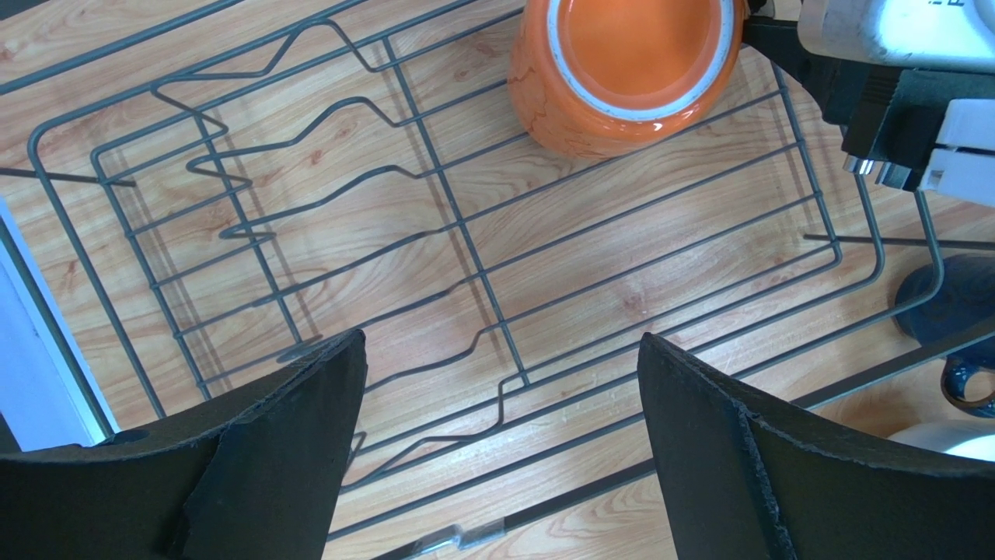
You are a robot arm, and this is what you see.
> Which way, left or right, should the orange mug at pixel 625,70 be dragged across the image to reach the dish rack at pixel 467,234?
left
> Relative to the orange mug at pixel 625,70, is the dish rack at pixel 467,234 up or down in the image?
down
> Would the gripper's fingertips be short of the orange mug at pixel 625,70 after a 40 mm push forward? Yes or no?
yes
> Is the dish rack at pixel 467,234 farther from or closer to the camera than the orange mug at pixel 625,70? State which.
farther
